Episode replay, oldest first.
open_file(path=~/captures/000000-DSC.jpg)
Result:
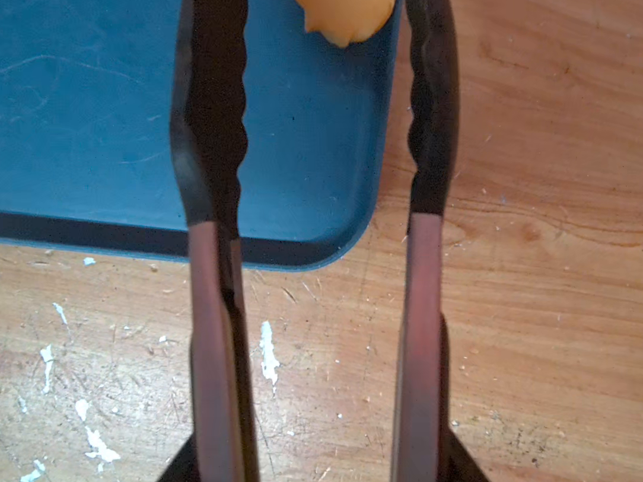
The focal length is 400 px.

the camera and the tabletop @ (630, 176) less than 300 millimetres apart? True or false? True
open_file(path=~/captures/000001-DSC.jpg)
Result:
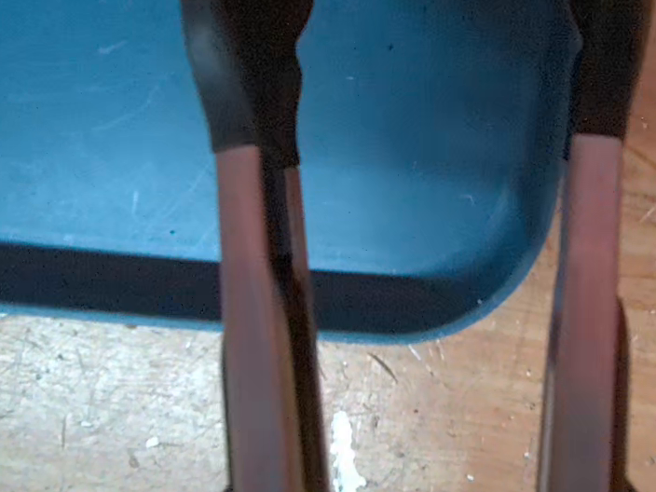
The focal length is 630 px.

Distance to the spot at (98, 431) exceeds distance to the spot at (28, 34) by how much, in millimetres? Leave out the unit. 38
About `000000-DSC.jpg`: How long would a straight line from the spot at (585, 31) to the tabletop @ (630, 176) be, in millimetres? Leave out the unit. 68
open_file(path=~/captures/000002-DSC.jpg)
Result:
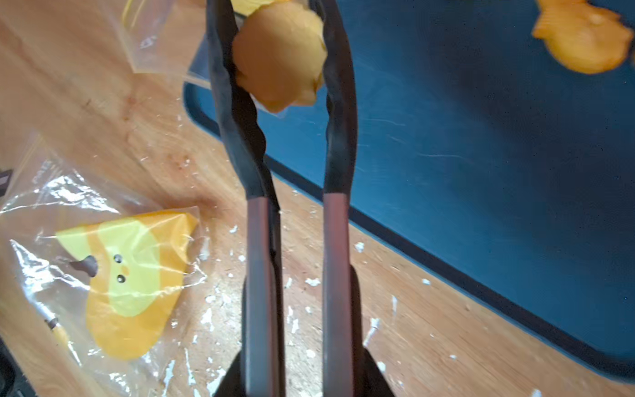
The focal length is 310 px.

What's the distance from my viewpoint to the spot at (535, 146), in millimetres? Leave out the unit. 205
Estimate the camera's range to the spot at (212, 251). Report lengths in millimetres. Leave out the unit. 267
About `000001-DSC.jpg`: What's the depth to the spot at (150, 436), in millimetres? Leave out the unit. 181
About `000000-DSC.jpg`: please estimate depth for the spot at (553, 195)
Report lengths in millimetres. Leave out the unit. 190
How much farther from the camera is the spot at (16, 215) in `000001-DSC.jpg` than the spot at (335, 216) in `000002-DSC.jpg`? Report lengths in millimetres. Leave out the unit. 78
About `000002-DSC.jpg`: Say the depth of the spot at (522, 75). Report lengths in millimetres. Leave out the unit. 211
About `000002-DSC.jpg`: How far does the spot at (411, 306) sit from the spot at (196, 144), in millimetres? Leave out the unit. 224
